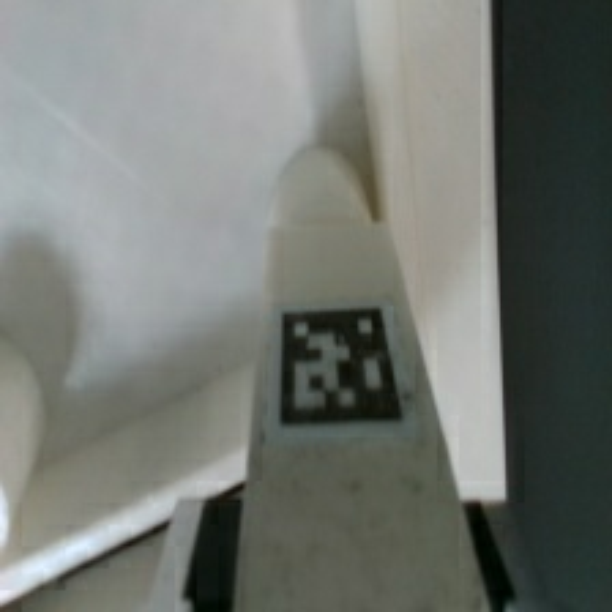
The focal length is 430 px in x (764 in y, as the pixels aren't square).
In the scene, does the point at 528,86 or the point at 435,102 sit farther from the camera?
the point at 528,86

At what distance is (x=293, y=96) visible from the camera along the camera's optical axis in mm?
125

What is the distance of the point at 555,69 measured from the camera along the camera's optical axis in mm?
134

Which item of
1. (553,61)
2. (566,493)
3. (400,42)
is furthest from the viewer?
(566,493)

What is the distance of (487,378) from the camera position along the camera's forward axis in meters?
0.129

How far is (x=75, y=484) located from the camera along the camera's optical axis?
0.152 metres

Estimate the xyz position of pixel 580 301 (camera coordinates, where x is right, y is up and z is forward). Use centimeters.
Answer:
(9.9, 0.0, 15.9)

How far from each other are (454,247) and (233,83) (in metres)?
0.067

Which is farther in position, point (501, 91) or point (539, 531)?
point (539, 531)

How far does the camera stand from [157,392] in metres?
0.152

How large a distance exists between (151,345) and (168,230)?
0.082 feet

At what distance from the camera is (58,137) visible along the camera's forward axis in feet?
0.414

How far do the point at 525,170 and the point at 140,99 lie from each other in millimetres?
122

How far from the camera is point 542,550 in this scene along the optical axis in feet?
0.634

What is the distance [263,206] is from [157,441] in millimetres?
61

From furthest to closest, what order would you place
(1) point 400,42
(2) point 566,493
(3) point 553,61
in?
(2) point 566,493, (3) point 553,61, (1) point 400,42

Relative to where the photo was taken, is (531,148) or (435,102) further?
(531,148)

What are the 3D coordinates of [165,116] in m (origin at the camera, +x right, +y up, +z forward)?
(-0.042, 0.030, 0.126)

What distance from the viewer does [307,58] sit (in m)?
0.123

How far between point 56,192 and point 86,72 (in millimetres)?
24

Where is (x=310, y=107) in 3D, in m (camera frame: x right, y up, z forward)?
(0.000, 0.032, 0.126)

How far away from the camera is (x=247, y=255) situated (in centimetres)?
13.8
